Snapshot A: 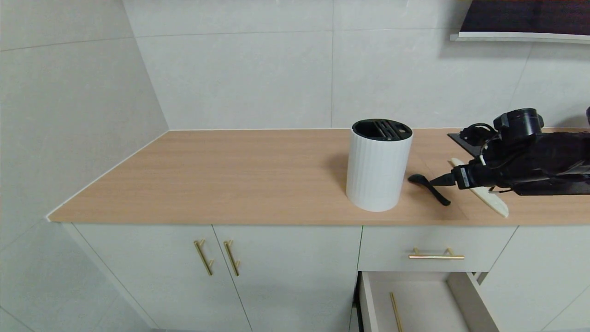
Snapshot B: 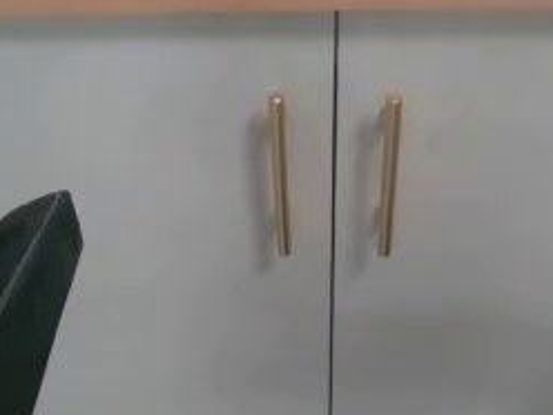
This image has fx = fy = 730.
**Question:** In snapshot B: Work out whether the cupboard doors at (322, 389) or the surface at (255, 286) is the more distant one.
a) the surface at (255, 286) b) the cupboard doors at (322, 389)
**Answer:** b

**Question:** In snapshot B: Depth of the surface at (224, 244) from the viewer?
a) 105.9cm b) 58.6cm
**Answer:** b

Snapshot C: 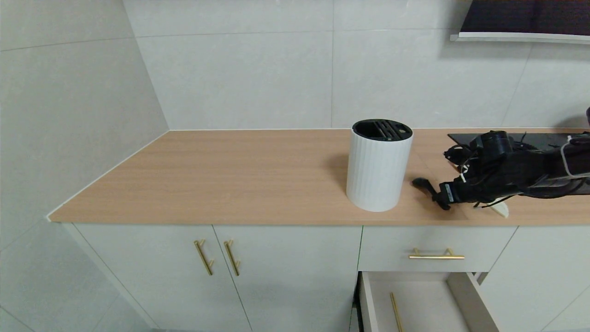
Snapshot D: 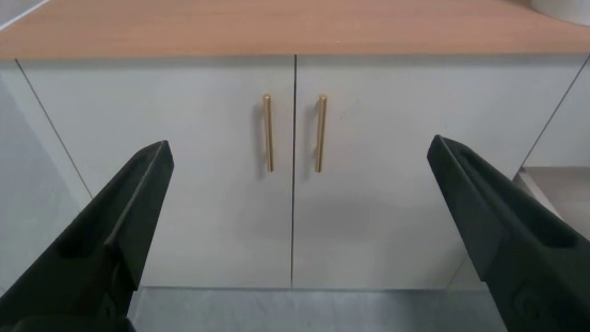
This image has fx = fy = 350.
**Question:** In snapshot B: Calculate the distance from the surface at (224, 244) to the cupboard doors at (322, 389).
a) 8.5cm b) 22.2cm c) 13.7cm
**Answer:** b

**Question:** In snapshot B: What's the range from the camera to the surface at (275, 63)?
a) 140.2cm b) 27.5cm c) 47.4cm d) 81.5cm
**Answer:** c

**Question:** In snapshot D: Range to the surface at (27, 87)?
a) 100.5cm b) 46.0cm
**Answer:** b

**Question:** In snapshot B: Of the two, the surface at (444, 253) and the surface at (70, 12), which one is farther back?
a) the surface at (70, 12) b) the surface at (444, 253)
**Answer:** b

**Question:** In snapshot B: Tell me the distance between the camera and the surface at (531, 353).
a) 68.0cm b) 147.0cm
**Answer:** a

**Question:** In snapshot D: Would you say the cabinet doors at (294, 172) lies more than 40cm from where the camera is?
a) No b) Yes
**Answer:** b

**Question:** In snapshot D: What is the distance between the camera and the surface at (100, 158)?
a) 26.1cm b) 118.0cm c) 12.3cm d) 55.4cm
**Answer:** d

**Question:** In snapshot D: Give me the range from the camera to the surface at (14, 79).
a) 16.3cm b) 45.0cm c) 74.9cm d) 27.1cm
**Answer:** b

